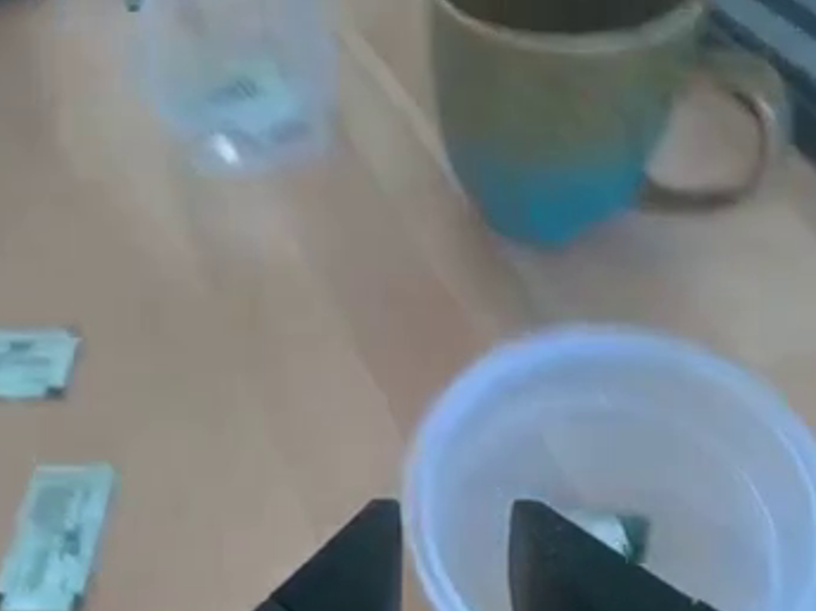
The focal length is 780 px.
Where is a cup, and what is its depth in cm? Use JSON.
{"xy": [555, 98], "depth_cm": 26.9}
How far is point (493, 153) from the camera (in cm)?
30.5
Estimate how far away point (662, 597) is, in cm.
7.6
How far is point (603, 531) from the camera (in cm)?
26.9
